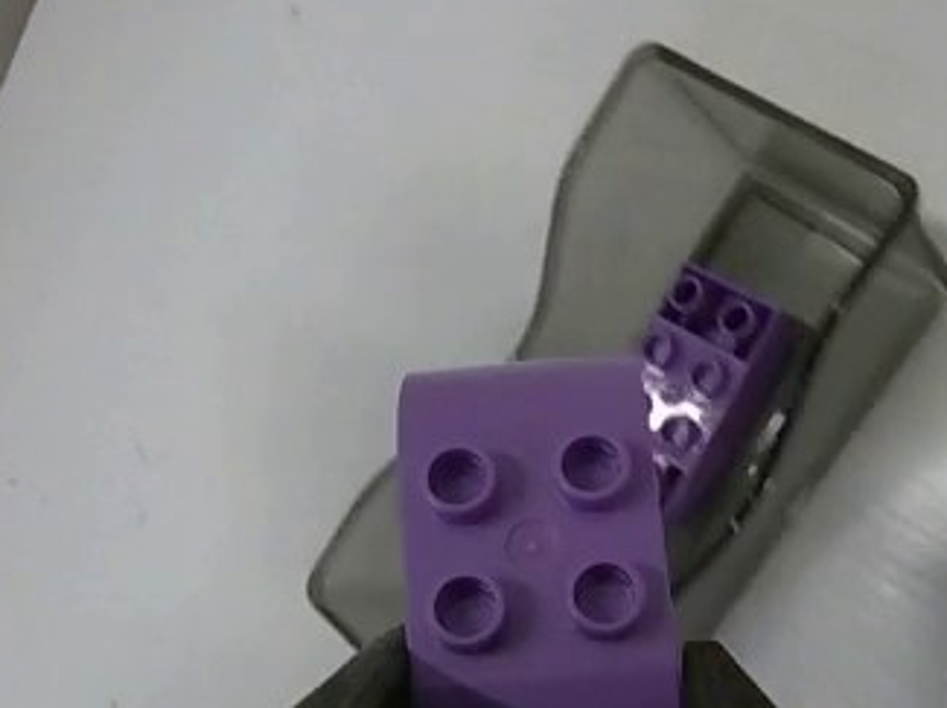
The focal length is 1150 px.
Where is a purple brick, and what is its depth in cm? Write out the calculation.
Position in the image: (534, 555)
Edges: (408, 606), (669, 580)
Apparent span = sqrt((669 - 408)^2 + (606 - 580)^2) = 262 px
Actual span: about 3.1 cm
Distance from the camera = focal length * actual span / apparent span = 1150 * 3.1 / 262 = 13.6 cm
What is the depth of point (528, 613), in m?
0.134
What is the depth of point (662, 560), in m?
0.136
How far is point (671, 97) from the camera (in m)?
0.267
